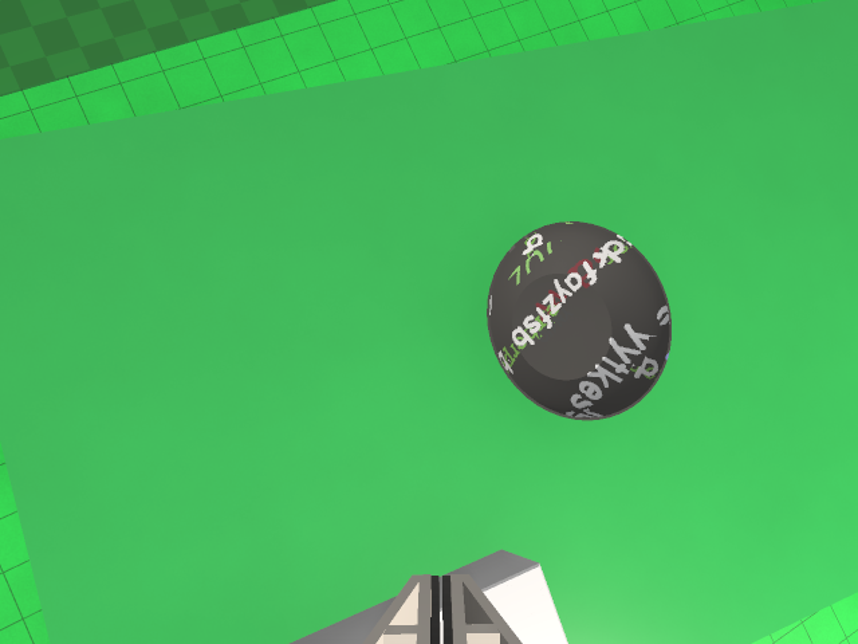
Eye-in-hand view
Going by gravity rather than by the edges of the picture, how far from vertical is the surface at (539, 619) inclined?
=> approx. 90°
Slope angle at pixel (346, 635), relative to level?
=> approx. 90°
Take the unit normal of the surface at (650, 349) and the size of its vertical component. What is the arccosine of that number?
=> approx. 51°
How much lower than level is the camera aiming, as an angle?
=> approx. 72°
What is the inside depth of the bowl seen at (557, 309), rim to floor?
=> approx. 1.8 cm
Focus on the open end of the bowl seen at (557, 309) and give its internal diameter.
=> approx. 7.9 cm
